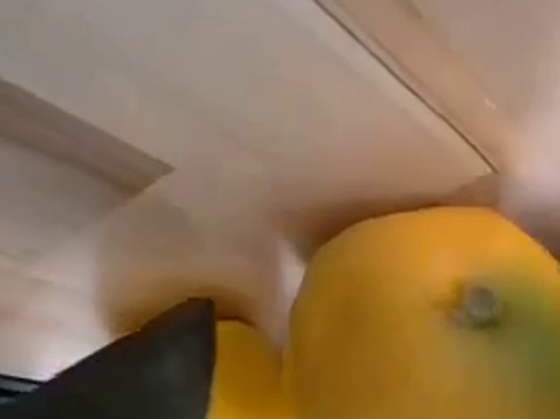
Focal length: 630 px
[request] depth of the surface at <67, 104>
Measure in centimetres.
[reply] 8.6
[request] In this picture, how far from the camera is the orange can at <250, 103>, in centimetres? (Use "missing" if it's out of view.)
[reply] missing
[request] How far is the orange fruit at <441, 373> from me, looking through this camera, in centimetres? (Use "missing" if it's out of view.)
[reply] 8.8
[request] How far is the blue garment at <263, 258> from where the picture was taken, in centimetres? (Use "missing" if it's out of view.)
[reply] missing
